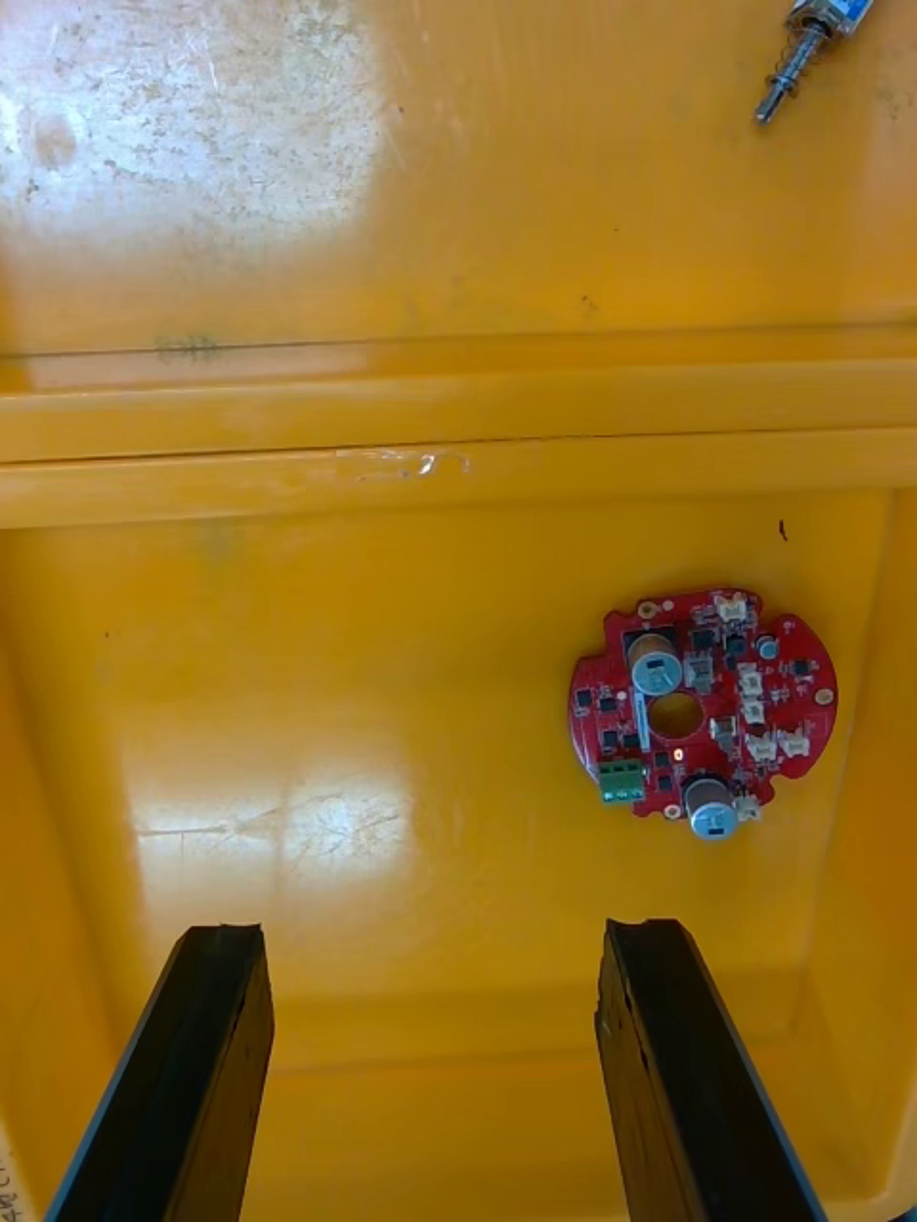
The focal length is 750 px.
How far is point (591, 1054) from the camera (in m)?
0.337
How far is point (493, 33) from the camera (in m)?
0.197
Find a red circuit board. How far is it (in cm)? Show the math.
Pixel: (759, 701)
Edge pixels: (570, 704), (835, 704)
Size in the image = 835 − 570 = 265 px
Actual size ≈ 9.1 cm
Depth = focal length × actual size ÷ size in the image = 750 × 9.1 ÷ 265 = 25.8 cm
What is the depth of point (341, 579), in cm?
25.2
